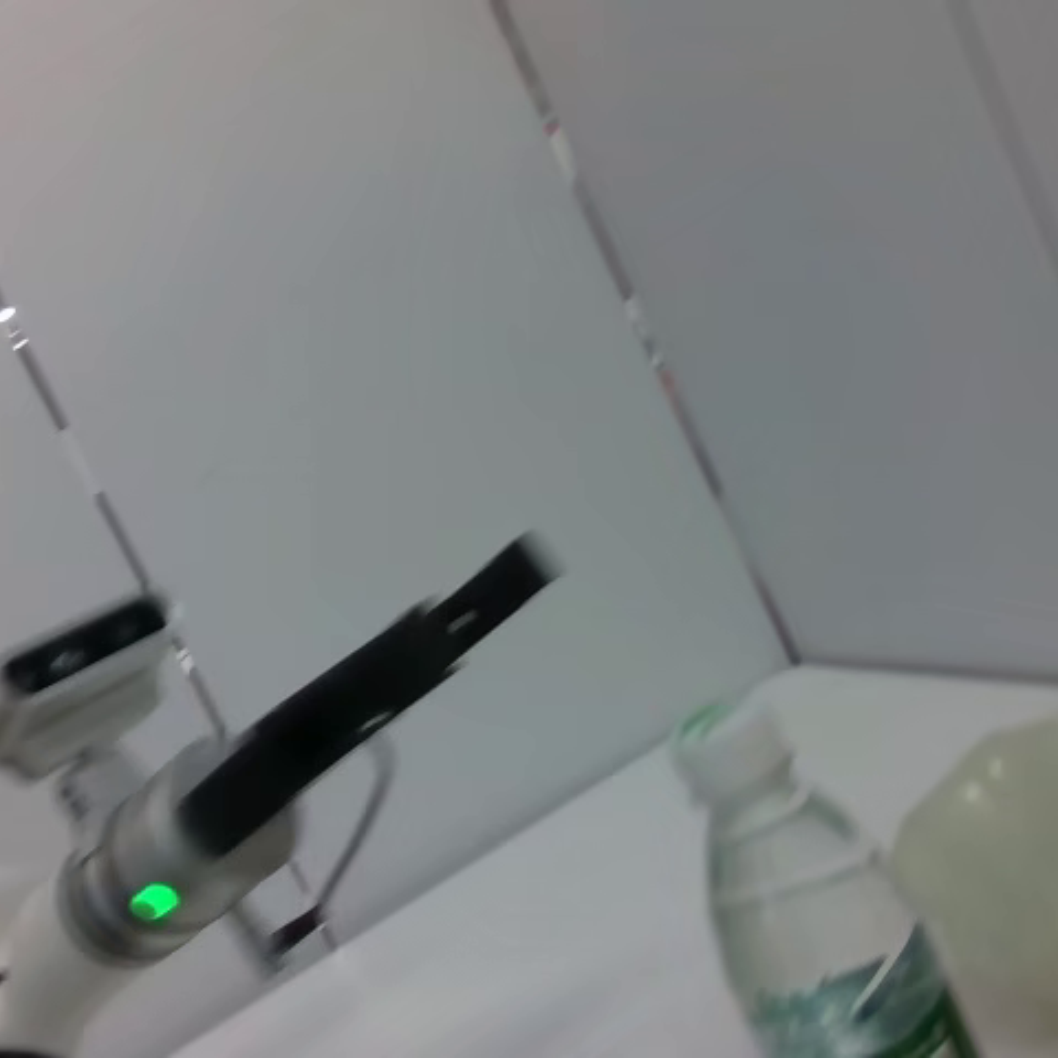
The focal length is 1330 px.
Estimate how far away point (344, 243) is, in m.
0.931
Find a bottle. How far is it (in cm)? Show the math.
Position in the image: (832, 968)
Opposite edges: (716, 941), (880, 864)
Size in pixels = √((880 - 716)² + (941 - 864)²) = 181 px
True size ≈ 5.4 cm
Depth = focal length × true size / size in pixels = 1330 × 5.4 / 181 = 39.7 cm
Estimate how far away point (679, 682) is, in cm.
101.8
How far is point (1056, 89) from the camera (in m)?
0.583
